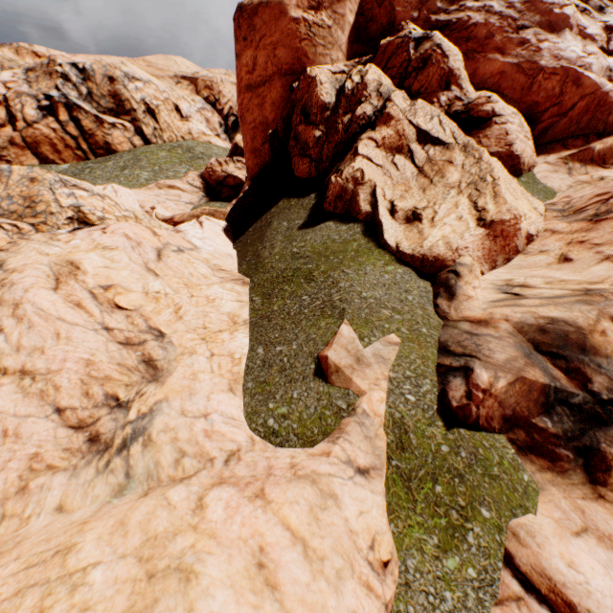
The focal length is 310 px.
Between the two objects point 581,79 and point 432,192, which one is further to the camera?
point 581,79

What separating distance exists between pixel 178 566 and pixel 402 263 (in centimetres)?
428

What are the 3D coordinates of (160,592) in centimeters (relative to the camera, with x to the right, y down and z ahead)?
(-81, 159, 171)

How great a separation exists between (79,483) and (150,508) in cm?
95

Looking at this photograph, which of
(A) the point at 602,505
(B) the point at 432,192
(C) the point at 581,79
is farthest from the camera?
(C) the point at 581,79

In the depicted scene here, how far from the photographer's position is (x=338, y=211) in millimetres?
6008

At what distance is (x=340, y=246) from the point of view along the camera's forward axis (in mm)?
5309

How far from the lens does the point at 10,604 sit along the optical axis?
67.0 inches

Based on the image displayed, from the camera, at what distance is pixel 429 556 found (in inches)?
97.3

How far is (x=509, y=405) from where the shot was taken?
10.4ft

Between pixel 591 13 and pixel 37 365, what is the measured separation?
13.6 meters

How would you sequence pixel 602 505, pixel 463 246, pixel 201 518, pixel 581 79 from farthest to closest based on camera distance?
1. pixel 581 79
2. pixel 463 246
3. pixel 602 505
4. pixel 201 518

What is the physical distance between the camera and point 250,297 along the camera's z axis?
499 cm

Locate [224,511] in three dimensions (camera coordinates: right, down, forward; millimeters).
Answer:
(-599, 1503, 2242)

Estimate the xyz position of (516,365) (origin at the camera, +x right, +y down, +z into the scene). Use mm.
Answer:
(2197, 616, 3203)

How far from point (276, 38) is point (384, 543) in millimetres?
11112

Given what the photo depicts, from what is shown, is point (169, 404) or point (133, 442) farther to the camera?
point (169, 404)

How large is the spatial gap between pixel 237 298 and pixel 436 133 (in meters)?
5.85

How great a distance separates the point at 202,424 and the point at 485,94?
9193 millimetres

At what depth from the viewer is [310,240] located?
5.66m

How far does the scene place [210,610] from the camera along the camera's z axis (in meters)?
1.68

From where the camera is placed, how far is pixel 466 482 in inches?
108
